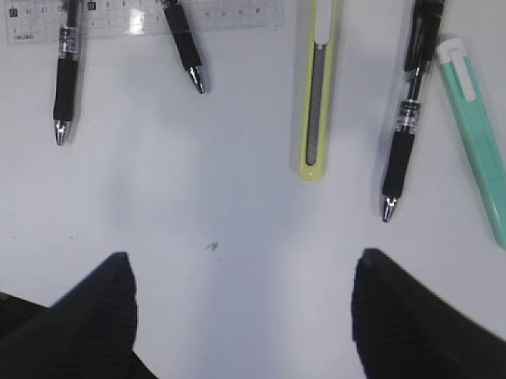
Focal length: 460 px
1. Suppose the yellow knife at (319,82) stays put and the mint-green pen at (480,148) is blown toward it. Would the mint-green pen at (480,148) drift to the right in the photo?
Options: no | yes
no
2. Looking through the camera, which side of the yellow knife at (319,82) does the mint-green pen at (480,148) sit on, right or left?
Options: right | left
right
